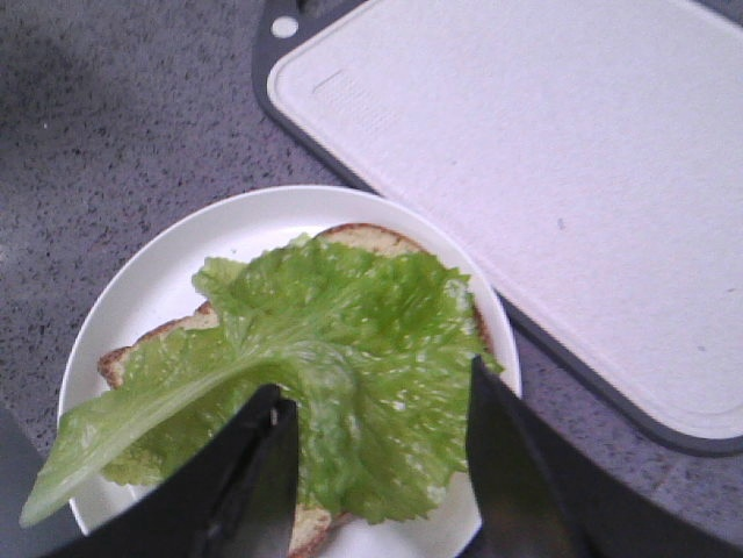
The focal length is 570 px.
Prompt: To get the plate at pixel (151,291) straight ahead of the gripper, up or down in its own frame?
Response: down

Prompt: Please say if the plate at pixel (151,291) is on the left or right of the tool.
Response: left

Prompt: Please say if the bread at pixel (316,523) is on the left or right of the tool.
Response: left

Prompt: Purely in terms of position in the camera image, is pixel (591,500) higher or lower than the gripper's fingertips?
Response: lower

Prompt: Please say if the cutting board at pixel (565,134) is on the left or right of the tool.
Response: right

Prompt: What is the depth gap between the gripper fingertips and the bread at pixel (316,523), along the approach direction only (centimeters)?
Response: roughly 6.1 cm

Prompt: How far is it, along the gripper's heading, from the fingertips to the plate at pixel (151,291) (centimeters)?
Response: roughly 14.4 cm

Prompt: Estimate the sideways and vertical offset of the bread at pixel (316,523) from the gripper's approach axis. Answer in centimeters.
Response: left by 2.2 cm / down by 8.7 cm

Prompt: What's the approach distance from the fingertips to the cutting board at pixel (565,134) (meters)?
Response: roughly 0.224 m

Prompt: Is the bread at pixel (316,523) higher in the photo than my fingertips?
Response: no

